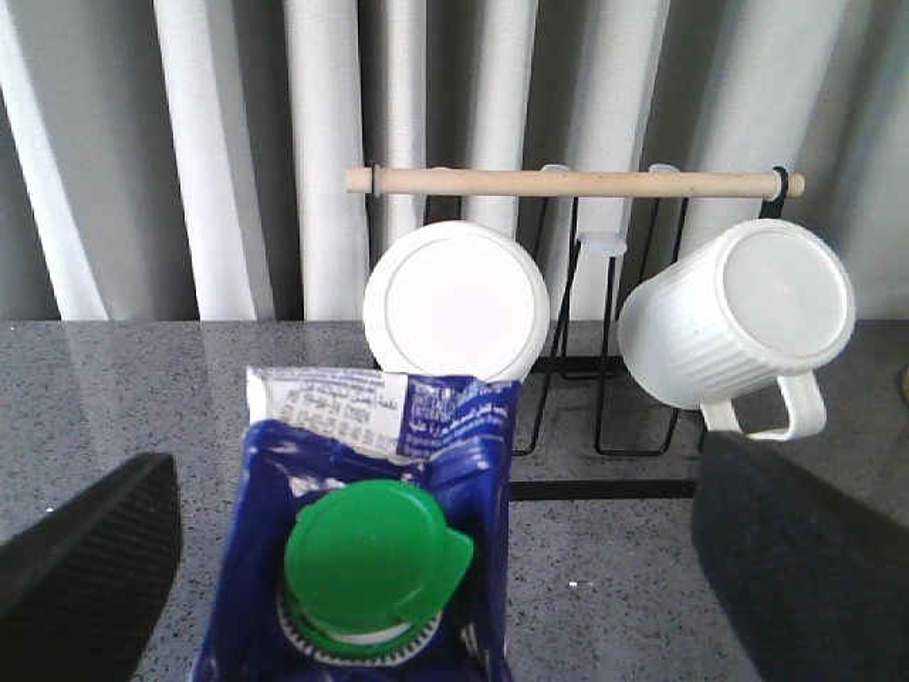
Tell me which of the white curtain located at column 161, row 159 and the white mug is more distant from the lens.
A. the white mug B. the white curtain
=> B. the white curtain
